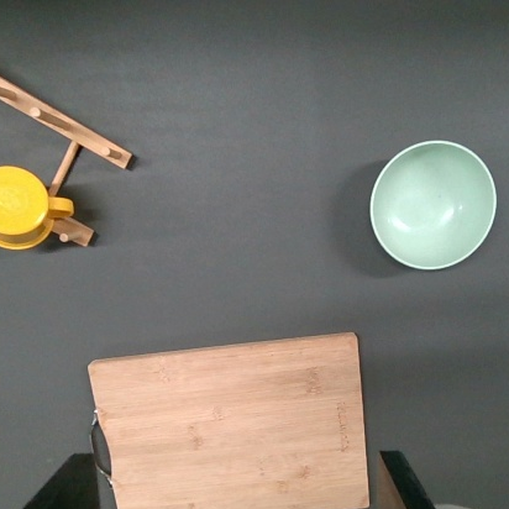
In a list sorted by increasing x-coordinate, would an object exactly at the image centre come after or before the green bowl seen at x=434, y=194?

before

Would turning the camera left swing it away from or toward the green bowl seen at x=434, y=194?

away from

